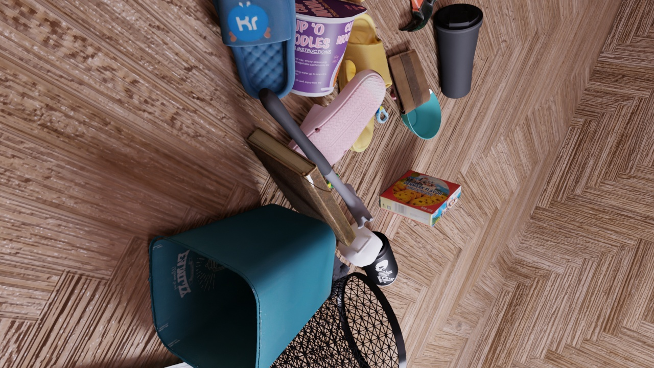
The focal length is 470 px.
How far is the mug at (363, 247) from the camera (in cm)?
99.8
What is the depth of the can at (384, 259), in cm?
112.2
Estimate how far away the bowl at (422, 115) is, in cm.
106.8
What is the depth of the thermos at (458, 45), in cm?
110.5
